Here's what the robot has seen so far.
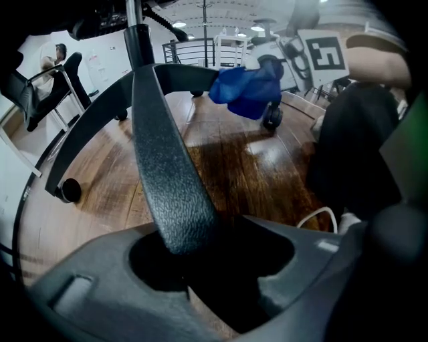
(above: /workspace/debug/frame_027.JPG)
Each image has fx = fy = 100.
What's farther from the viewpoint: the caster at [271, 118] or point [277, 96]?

the caster at [271, 118]

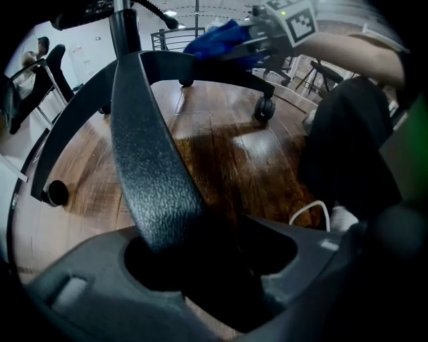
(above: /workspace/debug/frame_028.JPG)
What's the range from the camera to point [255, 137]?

22.2 cm

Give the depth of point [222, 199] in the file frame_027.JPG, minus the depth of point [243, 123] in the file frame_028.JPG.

-9.0 cm

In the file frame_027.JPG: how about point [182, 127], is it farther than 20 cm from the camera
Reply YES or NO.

YES

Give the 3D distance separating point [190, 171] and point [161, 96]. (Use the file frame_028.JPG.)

36.5 cm

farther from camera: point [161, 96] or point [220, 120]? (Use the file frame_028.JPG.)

point [161, 96]

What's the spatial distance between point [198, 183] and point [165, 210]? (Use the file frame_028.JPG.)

10.8 cm

